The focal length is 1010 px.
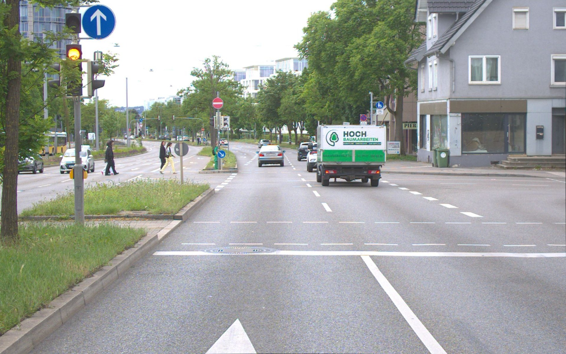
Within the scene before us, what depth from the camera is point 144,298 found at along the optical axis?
1026 cm

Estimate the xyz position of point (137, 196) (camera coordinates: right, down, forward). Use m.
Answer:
(-3.04, 0.49, 21.38)

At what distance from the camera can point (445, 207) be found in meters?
24.5

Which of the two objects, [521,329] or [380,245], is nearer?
[521,329]

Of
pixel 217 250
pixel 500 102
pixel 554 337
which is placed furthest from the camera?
pixel 500 102

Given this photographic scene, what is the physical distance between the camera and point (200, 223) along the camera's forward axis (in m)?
19.3

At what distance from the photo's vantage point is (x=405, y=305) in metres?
9.91

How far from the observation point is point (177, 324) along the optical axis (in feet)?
29.0

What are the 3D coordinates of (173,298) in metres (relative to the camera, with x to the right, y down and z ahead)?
(-1.10, 1.27, 10.33)

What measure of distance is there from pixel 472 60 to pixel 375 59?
15.4m

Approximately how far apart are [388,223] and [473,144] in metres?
34.7

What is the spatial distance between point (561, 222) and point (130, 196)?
894cm

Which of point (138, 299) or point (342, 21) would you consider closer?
point (138, 299)

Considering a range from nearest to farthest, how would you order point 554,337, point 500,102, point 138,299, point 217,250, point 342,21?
1. point 554,337
2. point 138,299
3. point 217,250
4. point 500,102
5. point 342,21

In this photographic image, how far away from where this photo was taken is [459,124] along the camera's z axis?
5301 centimetres

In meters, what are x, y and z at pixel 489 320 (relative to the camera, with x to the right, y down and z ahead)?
(1.89, 1.33, 9.17)

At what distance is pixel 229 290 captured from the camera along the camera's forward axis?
10817 mm

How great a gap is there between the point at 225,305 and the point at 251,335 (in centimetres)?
162

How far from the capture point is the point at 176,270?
41.0ft

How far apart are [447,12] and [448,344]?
49732mm

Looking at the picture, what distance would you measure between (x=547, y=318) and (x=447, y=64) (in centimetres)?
4824

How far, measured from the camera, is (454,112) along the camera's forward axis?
54.6 meters

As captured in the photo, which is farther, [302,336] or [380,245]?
[380,245]
